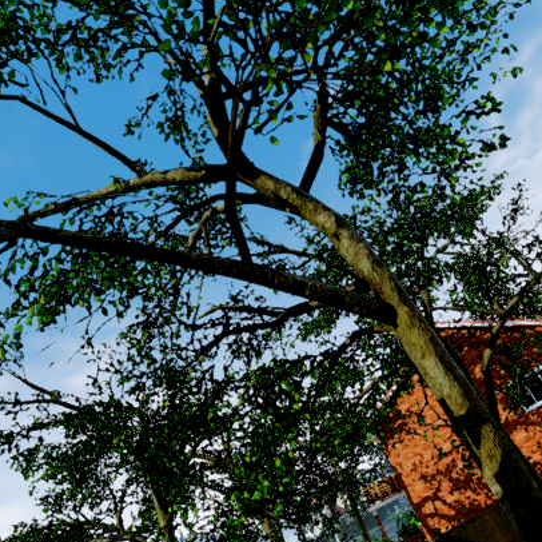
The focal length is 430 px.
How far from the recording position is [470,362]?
19.0 m

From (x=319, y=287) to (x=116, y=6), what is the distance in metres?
5.81

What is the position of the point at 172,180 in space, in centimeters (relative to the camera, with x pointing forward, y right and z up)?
(835, -177, 164)

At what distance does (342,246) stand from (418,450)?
1630 cm

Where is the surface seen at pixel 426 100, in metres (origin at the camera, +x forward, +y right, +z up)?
(7.90, 2.95, 3.15)

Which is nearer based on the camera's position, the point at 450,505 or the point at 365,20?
the point at 365,20

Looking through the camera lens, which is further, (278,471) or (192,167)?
(192,167)

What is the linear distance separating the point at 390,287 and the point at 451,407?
1.83 meters

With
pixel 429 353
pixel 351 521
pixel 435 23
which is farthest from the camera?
pixel 351 521

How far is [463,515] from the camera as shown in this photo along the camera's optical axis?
17.1 meters

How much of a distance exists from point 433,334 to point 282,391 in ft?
11.5

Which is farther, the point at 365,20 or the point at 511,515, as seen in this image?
the point at 511,515

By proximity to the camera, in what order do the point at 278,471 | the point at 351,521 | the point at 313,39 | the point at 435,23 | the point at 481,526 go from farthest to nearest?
the point at 351,521 → the point at 481,526 → the point at 278,471 → the point at 313,39 → the point at 435,23

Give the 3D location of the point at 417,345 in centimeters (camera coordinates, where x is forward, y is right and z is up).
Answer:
(541, 195, -100)

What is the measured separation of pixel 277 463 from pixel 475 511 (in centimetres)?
1522

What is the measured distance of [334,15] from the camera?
13.4 feet

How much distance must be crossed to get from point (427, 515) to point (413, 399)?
5.08m

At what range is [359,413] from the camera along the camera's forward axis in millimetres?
15676

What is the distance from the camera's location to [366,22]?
406 cm

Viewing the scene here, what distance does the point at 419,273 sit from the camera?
12.3 metres

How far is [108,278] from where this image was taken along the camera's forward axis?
6279 millimetres

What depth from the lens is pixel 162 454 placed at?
1348cm

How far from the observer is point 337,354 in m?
7.42
